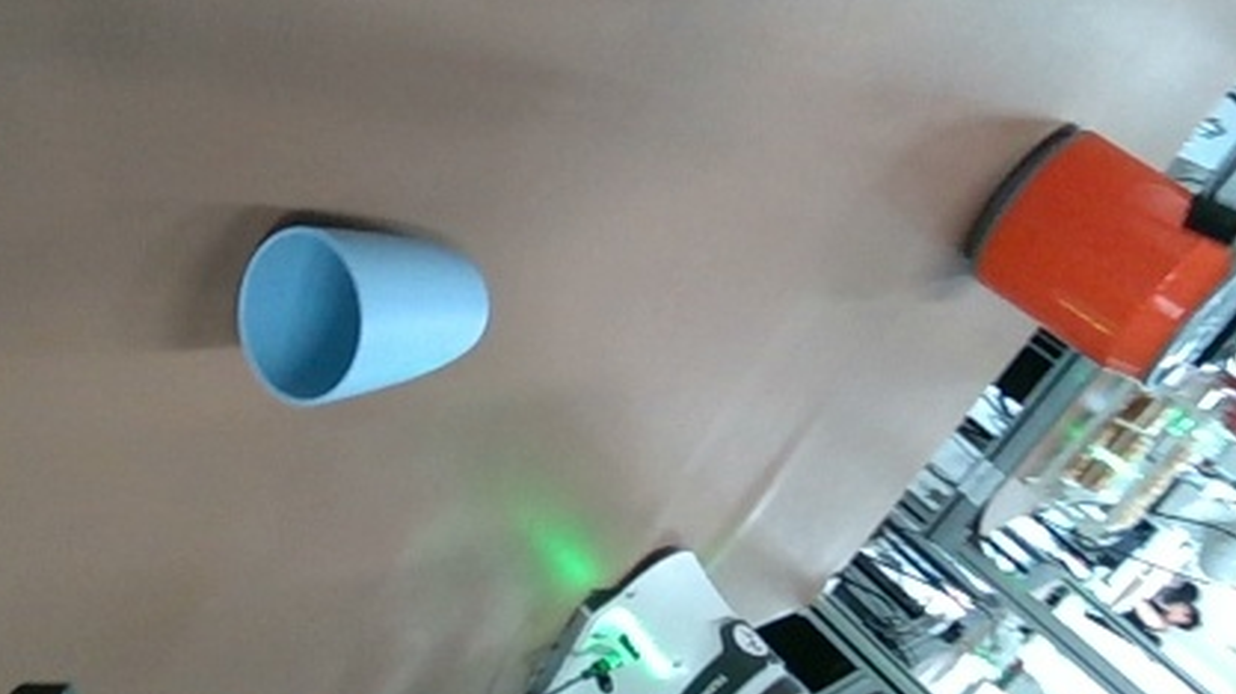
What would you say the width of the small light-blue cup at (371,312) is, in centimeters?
7 centimeters
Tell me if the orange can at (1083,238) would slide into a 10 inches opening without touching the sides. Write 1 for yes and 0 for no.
1
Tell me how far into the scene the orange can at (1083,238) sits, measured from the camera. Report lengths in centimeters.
107 centimeters
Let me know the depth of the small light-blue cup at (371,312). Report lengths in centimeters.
51 centimeters
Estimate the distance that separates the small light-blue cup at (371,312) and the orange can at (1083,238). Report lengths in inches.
33 inches
